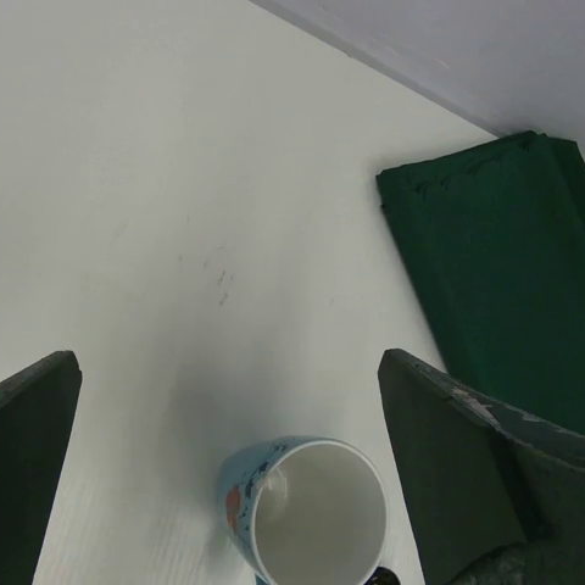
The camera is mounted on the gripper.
Q: Given the gripper's current pointing direction, how far ahead of the fingertips is the mug at pixel <300, 492>? Say it as you would aloud.
A: Four centimetres
Q: does the gripper need to shift left to line up with the mug at pixel <300, 492>
(yes/no)
A: No
